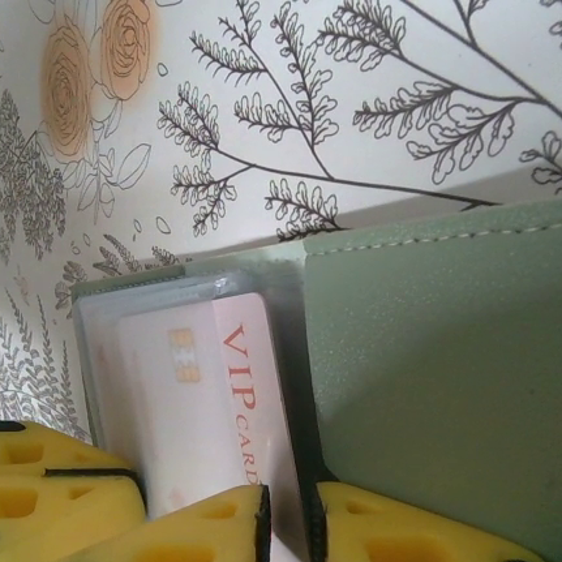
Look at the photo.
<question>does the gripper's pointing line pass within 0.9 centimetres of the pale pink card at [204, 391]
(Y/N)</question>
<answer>N</answer>
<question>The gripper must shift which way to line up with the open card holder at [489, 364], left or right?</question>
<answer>right</answer>
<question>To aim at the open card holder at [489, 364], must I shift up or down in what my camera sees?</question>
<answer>up</answer>
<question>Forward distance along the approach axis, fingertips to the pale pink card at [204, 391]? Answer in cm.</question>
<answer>around 2.2 centimetres</answer>
